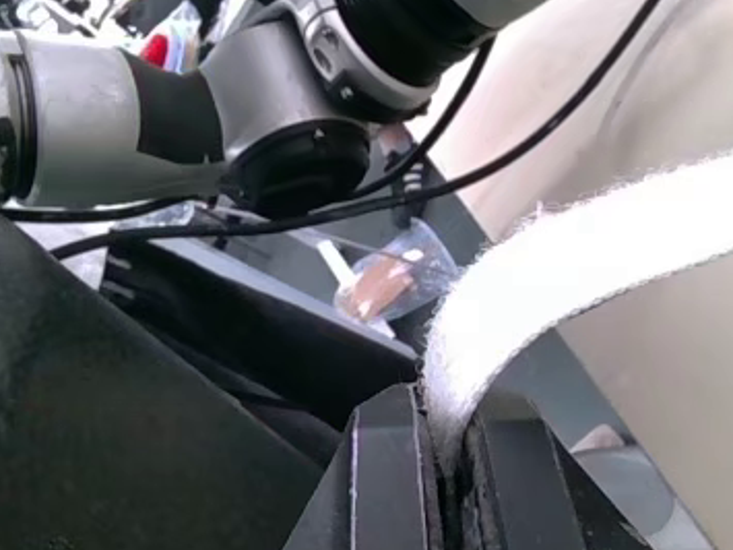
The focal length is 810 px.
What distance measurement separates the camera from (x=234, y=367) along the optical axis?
79.9 cm

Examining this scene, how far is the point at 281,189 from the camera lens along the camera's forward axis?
0.35 m

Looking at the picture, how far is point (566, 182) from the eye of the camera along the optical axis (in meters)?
0.35

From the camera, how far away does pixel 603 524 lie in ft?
0.22

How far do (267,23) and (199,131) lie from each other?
0.173ft

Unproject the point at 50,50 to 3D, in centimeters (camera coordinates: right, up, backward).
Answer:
(-11.7, 8.2, -30.6)

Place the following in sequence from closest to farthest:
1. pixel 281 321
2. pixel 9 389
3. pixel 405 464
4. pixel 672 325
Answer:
pixel 405 464 < pixel 9 389 < pixel 672 325 < pixel 281 321

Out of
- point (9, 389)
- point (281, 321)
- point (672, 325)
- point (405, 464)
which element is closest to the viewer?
point (405, 464)

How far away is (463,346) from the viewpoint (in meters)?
0.08

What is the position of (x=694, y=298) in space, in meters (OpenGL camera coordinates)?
(0.109, -0.008, -0.266)

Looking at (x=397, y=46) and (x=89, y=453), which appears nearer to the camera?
(x=89, y=453)

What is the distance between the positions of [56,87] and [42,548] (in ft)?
0.63

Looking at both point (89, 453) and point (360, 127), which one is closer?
point (89, 453)

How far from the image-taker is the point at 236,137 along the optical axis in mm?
335

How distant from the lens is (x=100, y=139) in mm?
305

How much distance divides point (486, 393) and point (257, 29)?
28.3 centimetres

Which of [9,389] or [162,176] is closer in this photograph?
[9,389]

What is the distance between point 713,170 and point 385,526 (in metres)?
0.04

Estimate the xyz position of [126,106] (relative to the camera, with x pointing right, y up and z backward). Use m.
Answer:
(-0.091, 0.063, -0.312)

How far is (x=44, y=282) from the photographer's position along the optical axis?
0.686ft

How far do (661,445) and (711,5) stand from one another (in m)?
0.18

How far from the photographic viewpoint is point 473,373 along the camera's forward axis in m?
0.08

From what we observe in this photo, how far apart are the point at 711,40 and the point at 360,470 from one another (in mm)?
300
